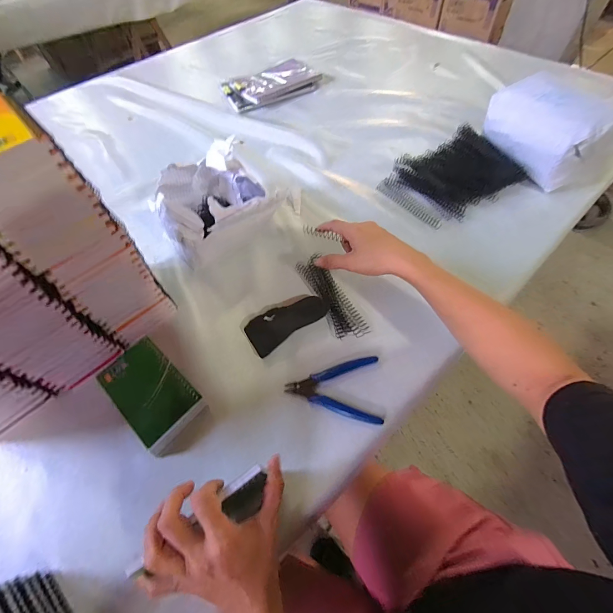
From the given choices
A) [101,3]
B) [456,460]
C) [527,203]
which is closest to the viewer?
[527,203]

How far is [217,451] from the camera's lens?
14.43 inches

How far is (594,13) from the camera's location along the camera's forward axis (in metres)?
1.100

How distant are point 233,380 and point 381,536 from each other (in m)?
0.301

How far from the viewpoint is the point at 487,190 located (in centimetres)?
54.9

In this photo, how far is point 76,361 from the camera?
0.393 m

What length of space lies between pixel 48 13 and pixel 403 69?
1.877 m

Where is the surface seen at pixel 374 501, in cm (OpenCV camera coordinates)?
(9.8, 28.6, 46.2)

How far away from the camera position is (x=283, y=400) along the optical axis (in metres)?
0.394

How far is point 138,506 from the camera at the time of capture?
0.338 meters

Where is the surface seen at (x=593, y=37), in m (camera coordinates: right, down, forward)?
(1.482, -1.397, 1.647)

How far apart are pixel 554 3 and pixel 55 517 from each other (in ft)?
5.812

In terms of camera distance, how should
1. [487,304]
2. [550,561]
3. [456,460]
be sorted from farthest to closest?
[456,460] → [550,561] → [487,304]

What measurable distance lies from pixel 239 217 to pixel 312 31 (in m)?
1.321

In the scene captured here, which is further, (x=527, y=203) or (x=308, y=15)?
(x=308, y=15)

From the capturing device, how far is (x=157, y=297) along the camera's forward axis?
1.416 ft

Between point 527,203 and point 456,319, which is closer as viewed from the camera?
point 456,319

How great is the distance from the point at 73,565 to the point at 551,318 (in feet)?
5.316

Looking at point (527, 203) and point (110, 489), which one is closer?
point (110, 489)

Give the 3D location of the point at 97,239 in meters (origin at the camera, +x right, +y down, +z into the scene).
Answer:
(-0.225, -0.072, 0.321)

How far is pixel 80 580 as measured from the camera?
30.9cm

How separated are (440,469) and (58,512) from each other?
107.9cm

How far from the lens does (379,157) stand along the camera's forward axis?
677 mm
